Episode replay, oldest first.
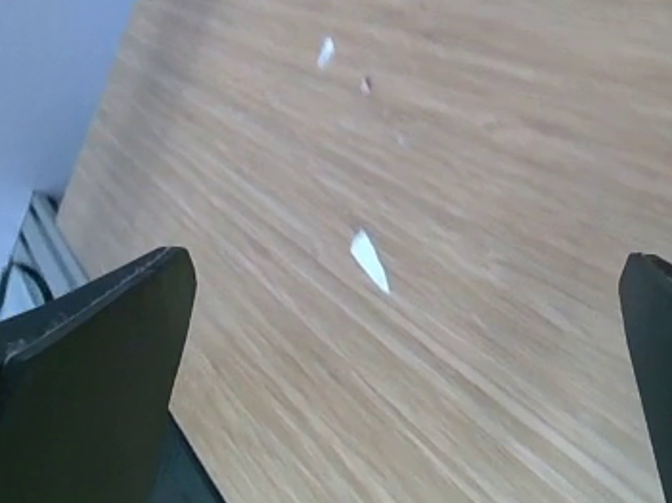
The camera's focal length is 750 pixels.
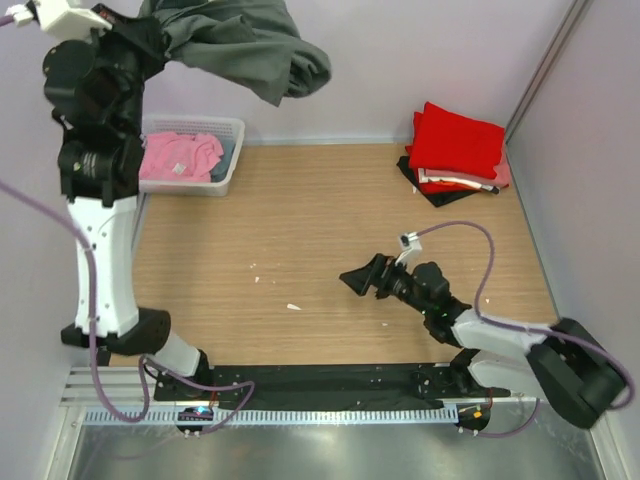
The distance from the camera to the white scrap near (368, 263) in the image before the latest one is 33 cm.
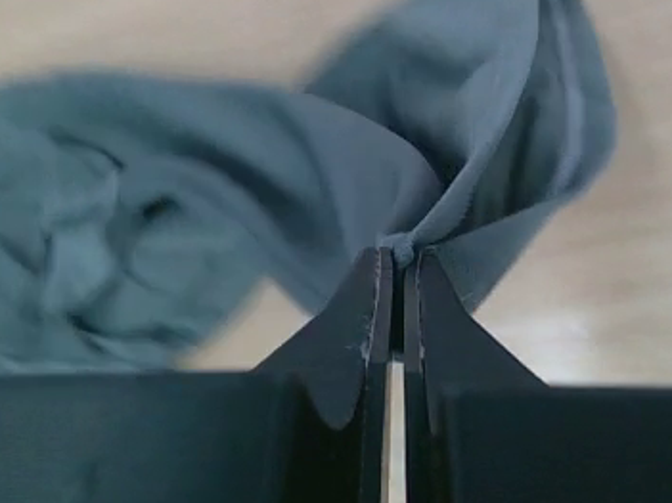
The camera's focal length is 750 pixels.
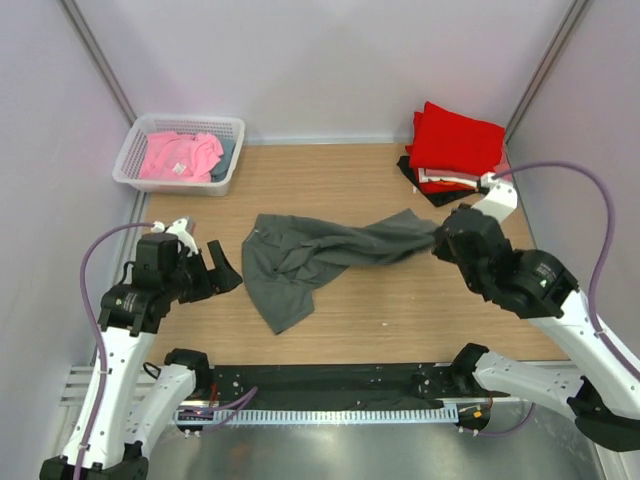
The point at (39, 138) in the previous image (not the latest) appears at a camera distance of 55 cm.
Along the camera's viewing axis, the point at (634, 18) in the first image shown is 24 cm out.
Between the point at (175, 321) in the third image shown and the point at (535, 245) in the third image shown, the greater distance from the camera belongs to the point at (175, 321) in the third image shown.
